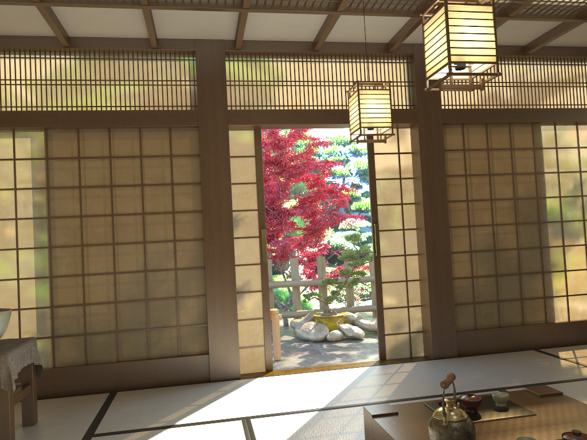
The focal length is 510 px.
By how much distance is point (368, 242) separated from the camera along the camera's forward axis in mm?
11227

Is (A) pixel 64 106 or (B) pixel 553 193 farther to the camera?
(B) pixel 553 193

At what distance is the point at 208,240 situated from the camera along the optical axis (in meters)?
4.42

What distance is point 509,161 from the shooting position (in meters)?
5.08

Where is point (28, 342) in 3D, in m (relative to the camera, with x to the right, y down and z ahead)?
(-1.78, 0.82, 3.41)

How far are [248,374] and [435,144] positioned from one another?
9.05ft

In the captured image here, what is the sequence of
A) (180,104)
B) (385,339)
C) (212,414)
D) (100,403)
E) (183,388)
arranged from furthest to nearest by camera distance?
(385,339) > (180,104) > (183,388) > (100,403) > (212,414)

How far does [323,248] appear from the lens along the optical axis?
28.7 feet

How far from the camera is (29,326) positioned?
4.21 meters

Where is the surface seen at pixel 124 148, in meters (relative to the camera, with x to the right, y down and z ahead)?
(-1.47, -0.62, 4.42)

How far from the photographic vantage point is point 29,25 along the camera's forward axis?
405cm

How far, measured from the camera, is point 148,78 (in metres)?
4.48

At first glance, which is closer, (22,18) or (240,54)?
(22,18)

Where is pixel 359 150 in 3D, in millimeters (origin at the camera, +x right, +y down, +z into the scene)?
(1473, -1549, 11308)

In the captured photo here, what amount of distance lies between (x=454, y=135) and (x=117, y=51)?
3215mm

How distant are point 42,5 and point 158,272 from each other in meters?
2.22

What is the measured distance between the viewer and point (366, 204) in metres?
11.3

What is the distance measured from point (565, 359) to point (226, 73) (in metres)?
3.95

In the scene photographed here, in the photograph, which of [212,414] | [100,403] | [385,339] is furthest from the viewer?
[385,339]

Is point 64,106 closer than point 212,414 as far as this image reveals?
No

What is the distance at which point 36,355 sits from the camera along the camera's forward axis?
3.53 m

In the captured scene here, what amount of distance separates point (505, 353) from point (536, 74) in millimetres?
2806

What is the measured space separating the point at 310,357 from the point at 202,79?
3093 mm
